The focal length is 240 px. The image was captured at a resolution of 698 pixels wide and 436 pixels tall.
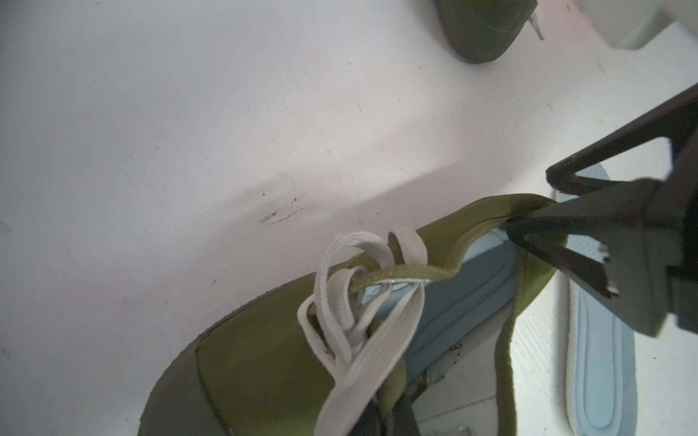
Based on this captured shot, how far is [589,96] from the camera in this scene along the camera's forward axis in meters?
0.267

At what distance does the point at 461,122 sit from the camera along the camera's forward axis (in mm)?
227

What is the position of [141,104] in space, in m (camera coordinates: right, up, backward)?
(-0.157, 0.082, -0.175)

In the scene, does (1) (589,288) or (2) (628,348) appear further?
(2) (628,348)

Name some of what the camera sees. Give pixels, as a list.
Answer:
- blue insole (452, 294)
- shoe (264, 339)
- laces (359, 301)

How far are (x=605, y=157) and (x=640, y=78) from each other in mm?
283

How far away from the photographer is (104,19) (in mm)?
182

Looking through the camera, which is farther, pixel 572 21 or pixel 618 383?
pixel 572 21

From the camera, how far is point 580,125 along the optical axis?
0.842ft

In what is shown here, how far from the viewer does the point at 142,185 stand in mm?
166

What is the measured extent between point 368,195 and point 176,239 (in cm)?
13.8

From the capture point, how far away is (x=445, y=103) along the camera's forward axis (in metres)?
0.227

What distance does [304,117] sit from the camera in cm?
19.7

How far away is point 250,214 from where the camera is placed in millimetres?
175

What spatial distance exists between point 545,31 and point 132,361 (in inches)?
18.11

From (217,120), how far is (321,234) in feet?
0.369

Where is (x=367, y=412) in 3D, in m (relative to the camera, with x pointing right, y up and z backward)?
(0.002, -0.047, -0.067)

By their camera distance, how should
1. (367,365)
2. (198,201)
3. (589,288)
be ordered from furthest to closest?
1. (198,201)
2. (589,288)
3. (367,365)
